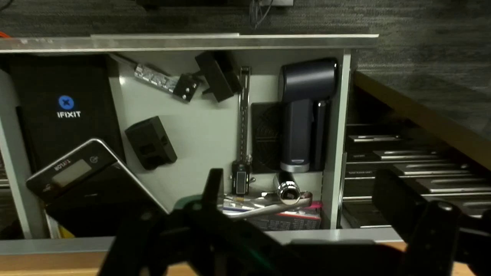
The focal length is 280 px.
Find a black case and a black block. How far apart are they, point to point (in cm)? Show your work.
Black case: at (67, 126), depth ≈ 43.5 cm
Black block: at (150, 142), depth ≈ 43.2 cm
Difference in the image plane ≈ 13.2 cm
Depth difference = 43.5 - 43.2 = 0.3 cm
Distance = √(difference in the image plane² + depth difference²) = √(13.2² + 0.3²) = 13.2 cm
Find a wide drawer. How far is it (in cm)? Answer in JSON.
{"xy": [230, 43], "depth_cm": 37.2}
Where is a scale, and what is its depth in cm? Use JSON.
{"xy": [95, 183], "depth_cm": 45.5}
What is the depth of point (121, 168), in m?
0.453
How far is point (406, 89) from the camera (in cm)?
101.5
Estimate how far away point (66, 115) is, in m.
0.430
